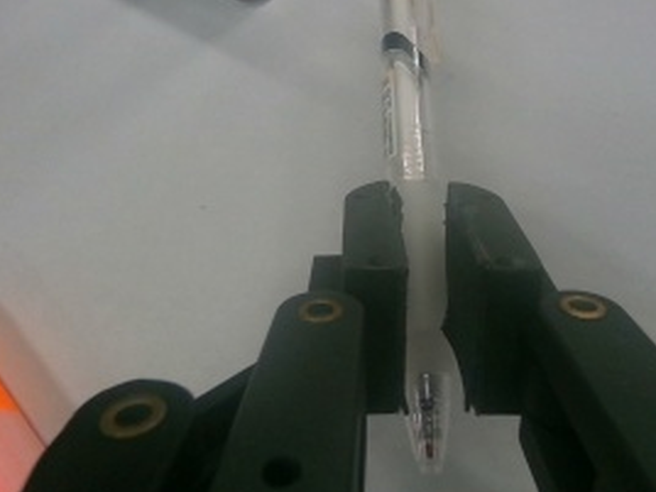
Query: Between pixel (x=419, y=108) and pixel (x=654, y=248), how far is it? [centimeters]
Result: ~6.9 centimeters.
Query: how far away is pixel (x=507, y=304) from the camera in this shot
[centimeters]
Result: ~7.8 centimeters.
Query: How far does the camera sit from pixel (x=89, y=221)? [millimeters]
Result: ~161 millimeters.
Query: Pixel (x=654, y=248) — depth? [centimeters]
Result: ~12.5 centimeters.
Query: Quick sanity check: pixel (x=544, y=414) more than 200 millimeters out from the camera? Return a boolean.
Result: False
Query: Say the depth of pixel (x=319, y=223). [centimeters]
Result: ~14.6 centimeters.
